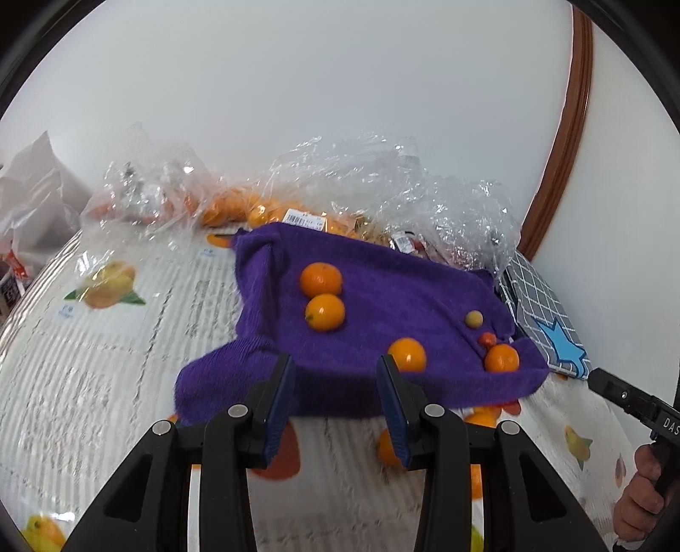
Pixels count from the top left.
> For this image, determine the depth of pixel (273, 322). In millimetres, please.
Depth: 199 mm.
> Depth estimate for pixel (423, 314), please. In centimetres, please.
Somewhere near 29.5 cm.
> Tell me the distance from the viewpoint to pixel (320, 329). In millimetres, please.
Its depth is about 212 mm.
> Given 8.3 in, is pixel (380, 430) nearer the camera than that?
Yep
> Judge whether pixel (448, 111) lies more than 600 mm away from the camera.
Nope
